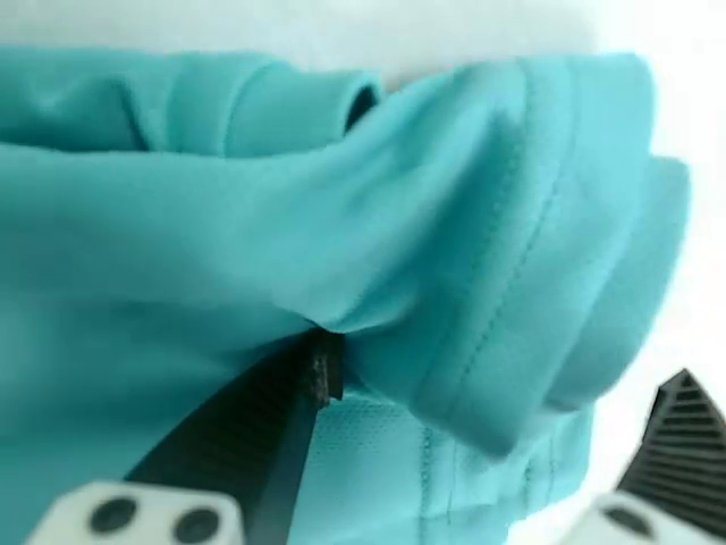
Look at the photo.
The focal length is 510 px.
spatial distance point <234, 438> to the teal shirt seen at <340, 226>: 4.4 centimetres
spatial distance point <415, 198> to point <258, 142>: 3.2 centimetres
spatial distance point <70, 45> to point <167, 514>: 8.6 centimetres
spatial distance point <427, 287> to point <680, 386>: 5.5 centimetres
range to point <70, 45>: 9.7 centimetres
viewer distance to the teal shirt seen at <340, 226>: 10.1 centimetres
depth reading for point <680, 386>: 10.5 centimetres
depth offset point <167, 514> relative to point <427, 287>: -3.8 centimetres
